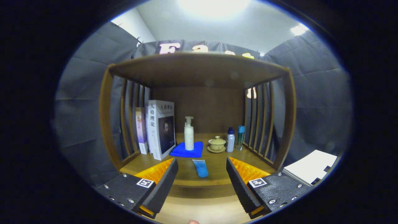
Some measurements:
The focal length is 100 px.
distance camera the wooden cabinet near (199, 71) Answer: The wooden cabinet near (199, 71) sits about 29.5 centimeters away.
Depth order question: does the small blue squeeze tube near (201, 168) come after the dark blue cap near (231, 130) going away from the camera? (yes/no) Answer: no
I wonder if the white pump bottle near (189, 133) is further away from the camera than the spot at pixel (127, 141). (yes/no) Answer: yes
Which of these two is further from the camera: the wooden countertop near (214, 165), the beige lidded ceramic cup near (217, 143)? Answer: My answer is the beige lidded ceramic cup.
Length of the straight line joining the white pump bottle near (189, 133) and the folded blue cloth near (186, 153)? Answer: Roughly 9.8 centimeters.
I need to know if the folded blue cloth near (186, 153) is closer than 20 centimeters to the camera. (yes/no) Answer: no
